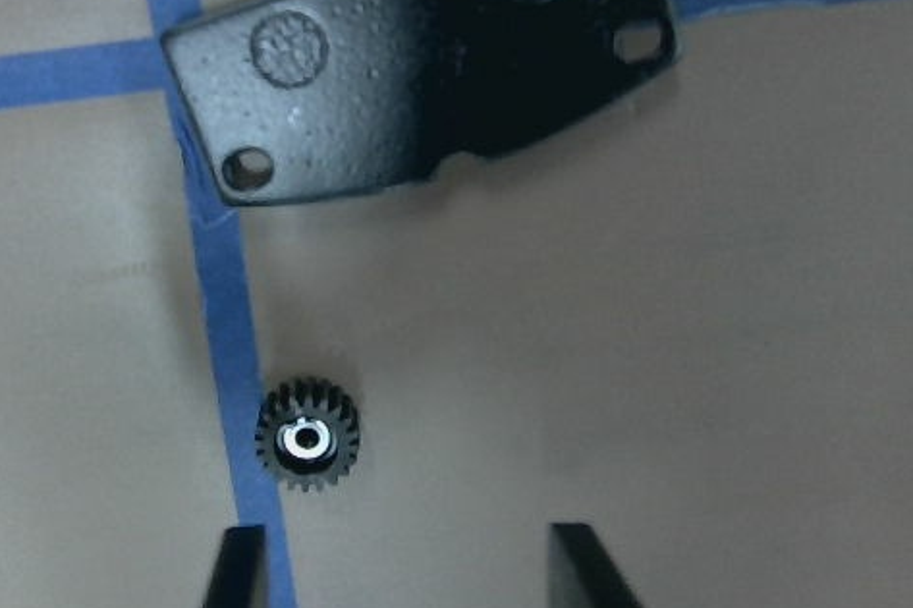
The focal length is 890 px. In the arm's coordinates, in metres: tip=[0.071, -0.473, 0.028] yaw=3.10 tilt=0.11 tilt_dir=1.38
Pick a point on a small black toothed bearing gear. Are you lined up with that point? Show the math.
Small black toothed bearing gear: at (307, 433)
Where the gripper would land: (397, 475)
Error right in the picture ≈ -0.020 m
Error up in the picture ≈ 0.014 m
Picture right, in the arm's axes = (cos(yaw), sin(yaw)) = (cos(3.10), sin(3.10)) = (-0.999, 0.042)
Picture up, in the arm's axes = (-sin(yaw), cos(yaw)) = (-0.042, -0.999)
Move = error right × picture right + error up × picture up = -0.020 × (-0.999, 0.042) + 0.014 × (-0.042, -0.999) = (0.019, -0.015) m
Target = tip + move = (0.071, -0.473) + (0.019, -0.015) = (0.090, -0.488) m
Length of the move = √(0.019² + (-0.015)²) = 0.024 m
Lined up (within 0.02 m)? 0.024 ≥ 0.02, so no
